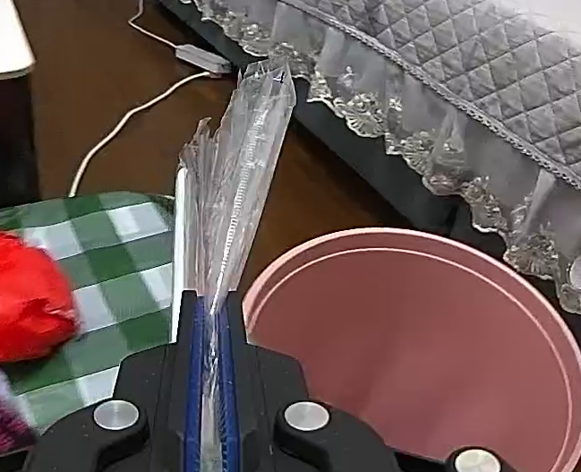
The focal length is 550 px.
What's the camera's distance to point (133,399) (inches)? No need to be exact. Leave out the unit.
3
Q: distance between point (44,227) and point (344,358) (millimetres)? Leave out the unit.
291
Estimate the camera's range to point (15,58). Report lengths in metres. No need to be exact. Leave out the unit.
0.29
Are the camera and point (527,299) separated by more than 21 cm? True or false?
true
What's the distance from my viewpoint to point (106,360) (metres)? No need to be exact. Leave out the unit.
0.26
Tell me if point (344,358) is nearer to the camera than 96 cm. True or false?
true
